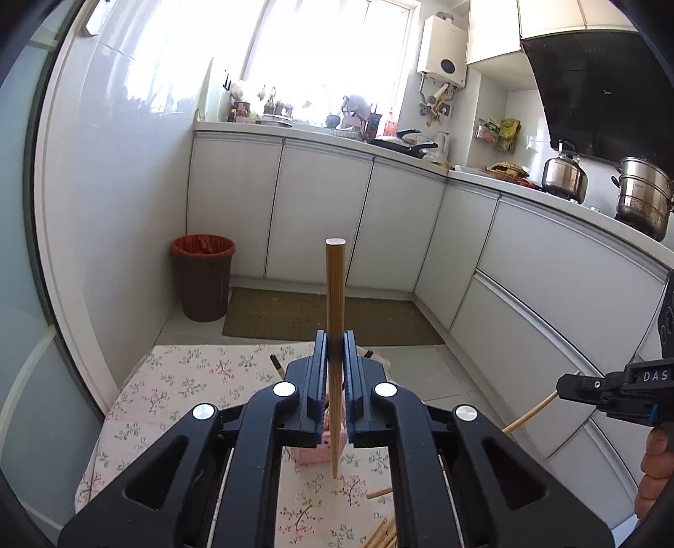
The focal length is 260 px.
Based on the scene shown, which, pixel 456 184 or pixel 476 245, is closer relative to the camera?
pixel 476 245

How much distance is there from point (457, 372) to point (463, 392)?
119mm

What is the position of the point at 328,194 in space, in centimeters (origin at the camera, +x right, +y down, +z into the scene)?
(-3.8, -35.6, 110.7)

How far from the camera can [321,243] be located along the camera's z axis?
1.205 m

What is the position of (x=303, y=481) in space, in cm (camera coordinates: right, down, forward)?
(-4.9, 30.4, 29.2)

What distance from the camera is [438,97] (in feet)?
4.498

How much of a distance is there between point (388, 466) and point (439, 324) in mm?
985

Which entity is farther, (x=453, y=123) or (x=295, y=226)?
(x=453, y=123)

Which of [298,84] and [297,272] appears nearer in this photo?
[297,272]

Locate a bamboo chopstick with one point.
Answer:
(335, 295)

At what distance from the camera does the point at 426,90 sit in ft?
4.516

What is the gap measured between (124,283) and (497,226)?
49.80 inches

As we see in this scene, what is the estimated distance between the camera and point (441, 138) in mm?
1466

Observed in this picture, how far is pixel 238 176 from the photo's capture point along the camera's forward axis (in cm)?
99.4

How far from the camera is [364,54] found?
1337 mm

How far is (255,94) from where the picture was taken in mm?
1297

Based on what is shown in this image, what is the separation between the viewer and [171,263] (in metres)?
0.908

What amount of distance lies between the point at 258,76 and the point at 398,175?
1.185 meters
